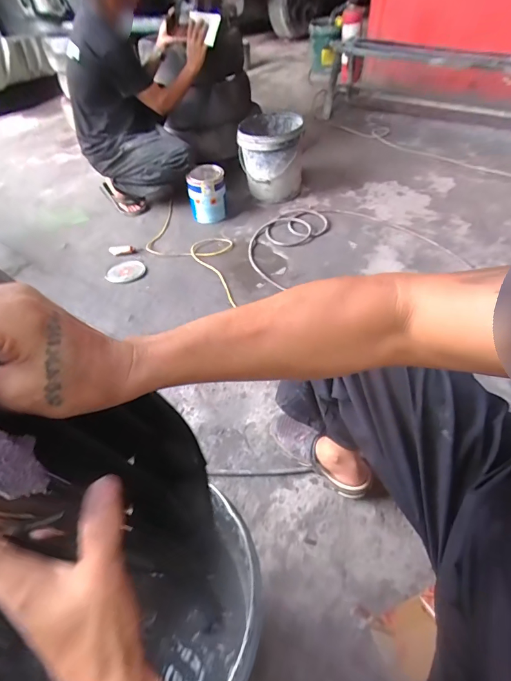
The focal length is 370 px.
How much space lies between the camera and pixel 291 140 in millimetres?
1567

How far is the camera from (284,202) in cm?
172.8

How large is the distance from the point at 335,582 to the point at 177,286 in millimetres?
1063

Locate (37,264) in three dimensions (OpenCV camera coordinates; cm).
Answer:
(-92.2, -32.3, 157.5)

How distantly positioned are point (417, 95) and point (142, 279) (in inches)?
70.94

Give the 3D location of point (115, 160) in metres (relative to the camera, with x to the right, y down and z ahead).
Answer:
(-0.604, -0.777, 1.614)

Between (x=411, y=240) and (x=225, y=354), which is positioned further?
(x=411, y=240)

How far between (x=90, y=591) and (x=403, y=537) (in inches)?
28.24

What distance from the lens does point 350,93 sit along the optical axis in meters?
2.320

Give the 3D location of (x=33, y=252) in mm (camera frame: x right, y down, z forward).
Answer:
(-970, -385, 1632)

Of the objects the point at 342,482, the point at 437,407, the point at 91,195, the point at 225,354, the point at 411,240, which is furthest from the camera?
the point at 91,195

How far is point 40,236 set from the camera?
5.545ft

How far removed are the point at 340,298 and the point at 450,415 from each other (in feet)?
0.875

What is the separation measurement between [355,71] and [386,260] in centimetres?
154.8

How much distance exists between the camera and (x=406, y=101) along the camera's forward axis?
6.966 ft

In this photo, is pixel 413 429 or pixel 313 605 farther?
pixel 313 605

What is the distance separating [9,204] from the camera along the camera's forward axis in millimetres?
2053

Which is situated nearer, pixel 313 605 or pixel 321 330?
pixel 321 330

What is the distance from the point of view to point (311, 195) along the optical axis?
1.755 meters

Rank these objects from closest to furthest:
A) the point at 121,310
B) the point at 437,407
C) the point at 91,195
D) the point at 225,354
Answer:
1. the point at 225,354
2. the point at 437,407
3. the point at 121,310
4. the point at 91,195

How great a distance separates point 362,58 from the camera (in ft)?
7.005

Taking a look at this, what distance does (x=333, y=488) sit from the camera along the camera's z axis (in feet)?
2.724

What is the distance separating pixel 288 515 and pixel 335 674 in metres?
0.265
